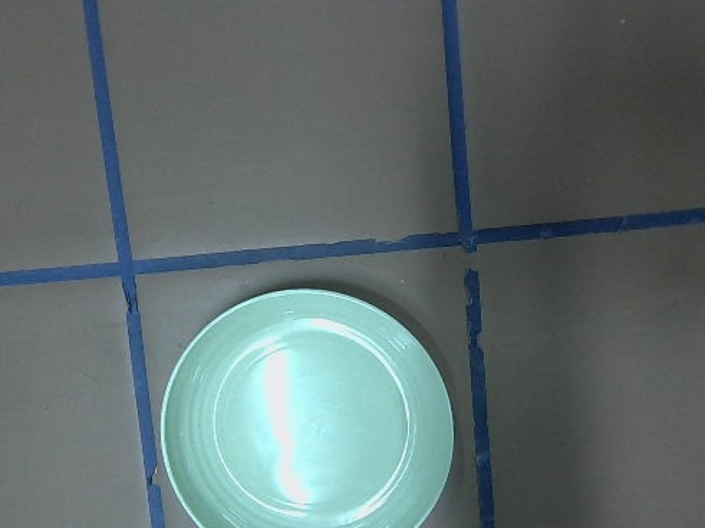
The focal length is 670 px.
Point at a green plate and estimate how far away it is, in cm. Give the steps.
Location: (309, 429)
Endpoints: (161, 432), (453, 432)
Size in the image = 453 - 161 = 292 px
Real size ≈ 20.6 cm
Depth = focal length · real size / size in the image = 670 · 20.6 / 292 = 47.3 cm
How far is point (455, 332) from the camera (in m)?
0.471
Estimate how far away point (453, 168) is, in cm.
45.8
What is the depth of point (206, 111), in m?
0.461
